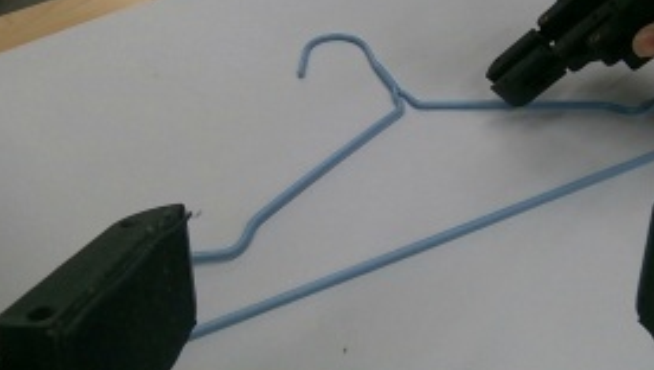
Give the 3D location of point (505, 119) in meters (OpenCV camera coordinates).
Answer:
(0.115, -0.042, 0.322)

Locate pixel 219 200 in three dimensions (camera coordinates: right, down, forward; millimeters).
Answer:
(-57, 8, 280)

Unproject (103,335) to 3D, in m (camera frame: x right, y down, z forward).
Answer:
(-0.028, 0.019, 0.067)

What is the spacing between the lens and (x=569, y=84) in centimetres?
34.7

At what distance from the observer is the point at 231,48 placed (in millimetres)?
379

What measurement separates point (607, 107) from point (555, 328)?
177 millimetres

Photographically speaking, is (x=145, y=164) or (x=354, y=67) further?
(x=354, y=67)

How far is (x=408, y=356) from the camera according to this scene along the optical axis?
0.217 m

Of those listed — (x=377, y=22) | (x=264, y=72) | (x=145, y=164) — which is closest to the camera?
(x=145, y=164)

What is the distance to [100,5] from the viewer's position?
455 mm

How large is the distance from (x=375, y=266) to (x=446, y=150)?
0.310 feet

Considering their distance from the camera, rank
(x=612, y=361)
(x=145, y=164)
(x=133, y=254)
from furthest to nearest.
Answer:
(x=145, y=164) > (x=612, y=361) > (x=133, y=254)

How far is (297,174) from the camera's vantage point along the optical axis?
292mm

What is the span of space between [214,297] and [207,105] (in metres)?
0.142

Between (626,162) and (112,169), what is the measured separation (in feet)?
0.982

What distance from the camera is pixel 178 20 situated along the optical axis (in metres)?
0.405

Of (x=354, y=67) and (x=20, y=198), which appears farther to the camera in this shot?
(x=354, y=67)

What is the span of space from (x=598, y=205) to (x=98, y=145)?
288mm

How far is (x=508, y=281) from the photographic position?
241 mm

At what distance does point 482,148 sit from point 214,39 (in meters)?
0.212

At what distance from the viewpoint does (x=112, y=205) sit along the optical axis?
27.8 centimetres

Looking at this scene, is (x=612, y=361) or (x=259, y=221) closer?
(x=612, y=361)

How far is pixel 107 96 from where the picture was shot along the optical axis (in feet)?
1.122
